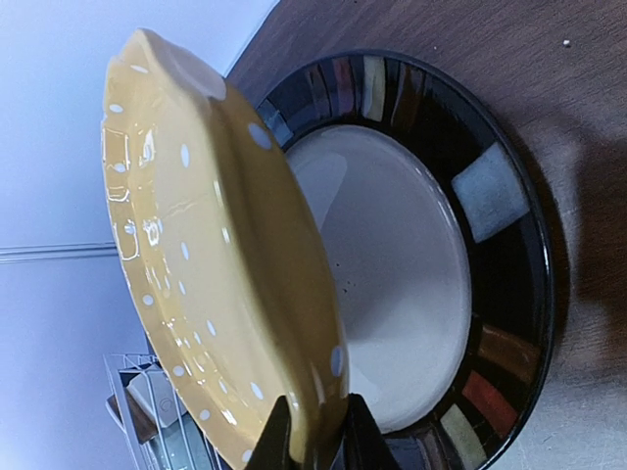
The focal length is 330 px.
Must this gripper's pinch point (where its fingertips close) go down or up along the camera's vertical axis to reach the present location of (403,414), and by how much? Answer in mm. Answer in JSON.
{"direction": "down", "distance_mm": 26}

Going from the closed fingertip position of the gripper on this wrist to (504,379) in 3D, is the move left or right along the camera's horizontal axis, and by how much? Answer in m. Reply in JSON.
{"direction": "right", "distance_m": 0.057}

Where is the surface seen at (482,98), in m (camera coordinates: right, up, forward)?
(0.065, 0.053, 0.113)

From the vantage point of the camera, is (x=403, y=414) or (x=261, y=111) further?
(x=261, y=111)

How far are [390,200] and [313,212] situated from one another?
0.051 metres

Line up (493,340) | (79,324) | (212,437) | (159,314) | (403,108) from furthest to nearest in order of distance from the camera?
(79,324)
(159,314)
(212,437)
(403,108)
(493,340)

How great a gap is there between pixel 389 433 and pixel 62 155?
0.497 metres

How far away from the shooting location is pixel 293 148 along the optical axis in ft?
0.601

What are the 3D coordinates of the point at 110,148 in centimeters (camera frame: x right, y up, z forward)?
(-11.2, 4.6, 15.1)

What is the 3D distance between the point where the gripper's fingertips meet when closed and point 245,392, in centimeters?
5.6

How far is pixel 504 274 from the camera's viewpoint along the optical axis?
0.090 m

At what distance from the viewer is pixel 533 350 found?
77mm

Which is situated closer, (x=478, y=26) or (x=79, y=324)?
(x=478, y=26)

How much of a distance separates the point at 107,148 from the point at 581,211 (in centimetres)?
21.5

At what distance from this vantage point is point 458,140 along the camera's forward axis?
0.099 meters

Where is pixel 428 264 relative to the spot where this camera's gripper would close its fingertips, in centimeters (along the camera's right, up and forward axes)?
(4.1, 4.2, 3.1)

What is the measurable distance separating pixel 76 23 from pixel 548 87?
1.104ft

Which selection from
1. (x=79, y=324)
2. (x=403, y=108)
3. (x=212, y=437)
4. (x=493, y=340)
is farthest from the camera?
(x=79, y=324)

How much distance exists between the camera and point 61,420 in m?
0.551

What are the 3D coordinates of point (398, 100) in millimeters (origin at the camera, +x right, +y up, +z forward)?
(31, 51, 119)

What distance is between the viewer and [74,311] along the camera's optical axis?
671 millimetres

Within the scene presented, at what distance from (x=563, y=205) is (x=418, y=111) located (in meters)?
0.062

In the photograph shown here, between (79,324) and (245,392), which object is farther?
(79,324)

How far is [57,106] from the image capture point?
276 millimetres

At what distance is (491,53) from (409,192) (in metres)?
0.068

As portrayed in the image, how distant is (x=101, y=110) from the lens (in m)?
0.313

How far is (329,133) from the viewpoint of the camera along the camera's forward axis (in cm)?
16.0
